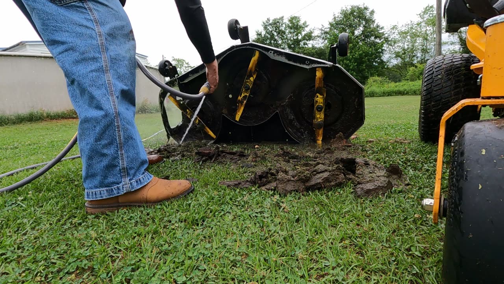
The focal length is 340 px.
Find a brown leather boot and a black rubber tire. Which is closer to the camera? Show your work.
Brown leather boot: at (142, 196), depth: about 107.9 cm
Black rubber tire: at (447, 94), depth: about 147.7 cm
Comparison: 107.9 < 147.7
Closer to the camera: brown leather boot
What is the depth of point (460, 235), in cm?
57.7
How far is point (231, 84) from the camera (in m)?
1.82
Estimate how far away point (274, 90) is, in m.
1.79
